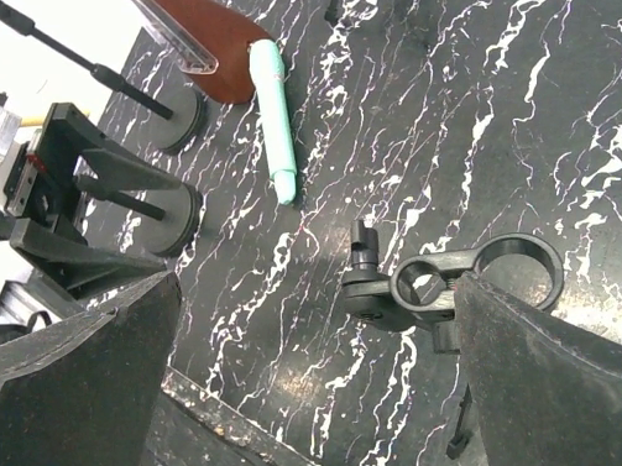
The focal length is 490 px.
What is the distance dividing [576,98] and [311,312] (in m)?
0.33

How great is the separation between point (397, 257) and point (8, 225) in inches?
13.45

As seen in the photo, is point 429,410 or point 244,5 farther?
point 244,5

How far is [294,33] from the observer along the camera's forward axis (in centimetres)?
66.2

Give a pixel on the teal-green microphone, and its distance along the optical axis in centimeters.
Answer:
(275, 120), 58.6 centimeters

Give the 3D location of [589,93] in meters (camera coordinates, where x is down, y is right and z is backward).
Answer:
(-0.123, 0.245, -0.416)

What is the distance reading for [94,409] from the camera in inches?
3.80

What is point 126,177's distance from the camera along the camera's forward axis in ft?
1.51

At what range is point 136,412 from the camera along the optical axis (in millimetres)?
118

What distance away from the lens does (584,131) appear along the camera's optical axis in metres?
0.41

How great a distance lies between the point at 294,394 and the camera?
1.630ft

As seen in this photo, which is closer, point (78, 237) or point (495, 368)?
point (495, 368)

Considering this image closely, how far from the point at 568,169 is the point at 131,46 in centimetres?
82.2

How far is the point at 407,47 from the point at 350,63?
75mm

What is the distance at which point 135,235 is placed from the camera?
2.400 feet

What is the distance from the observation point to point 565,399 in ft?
0.27

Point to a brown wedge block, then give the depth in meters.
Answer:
[195, 27], 0.595 meters

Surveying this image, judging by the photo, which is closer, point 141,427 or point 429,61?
point 141,427

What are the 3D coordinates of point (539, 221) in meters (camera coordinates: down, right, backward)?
(-0.010, 0.195, -0.409)
